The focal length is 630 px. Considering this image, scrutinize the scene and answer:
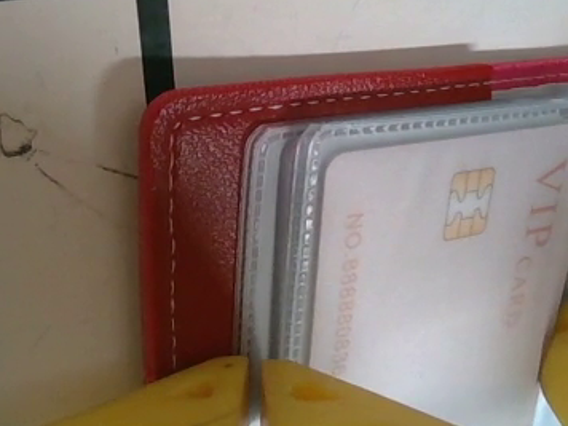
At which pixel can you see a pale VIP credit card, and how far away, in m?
(457,267), 0.103 m

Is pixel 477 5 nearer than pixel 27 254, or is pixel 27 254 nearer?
pixel 27 254

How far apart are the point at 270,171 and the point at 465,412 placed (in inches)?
2.56

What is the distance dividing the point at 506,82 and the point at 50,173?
72mm

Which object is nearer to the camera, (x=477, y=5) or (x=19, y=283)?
(x=19, y=283)

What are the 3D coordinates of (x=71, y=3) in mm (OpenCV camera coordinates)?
(-24, -24, 69)

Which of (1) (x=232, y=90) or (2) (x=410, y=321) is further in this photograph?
(2) (x=410, y=321)

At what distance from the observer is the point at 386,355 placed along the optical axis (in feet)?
0.337

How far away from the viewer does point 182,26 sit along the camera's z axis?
0.076 meters

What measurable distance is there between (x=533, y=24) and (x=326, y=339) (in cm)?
6.3

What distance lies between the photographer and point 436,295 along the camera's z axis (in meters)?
0.103

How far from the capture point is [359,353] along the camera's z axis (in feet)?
0.326

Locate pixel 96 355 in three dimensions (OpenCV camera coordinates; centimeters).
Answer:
(-2.6, 2.0, 8.9)

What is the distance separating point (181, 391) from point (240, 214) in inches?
0.94

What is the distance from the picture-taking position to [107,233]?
0.082 m

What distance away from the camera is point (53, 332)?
84mm

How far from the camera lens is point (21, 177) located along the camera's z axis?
0.074 m

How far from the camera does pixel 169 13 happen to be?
0.246 feet
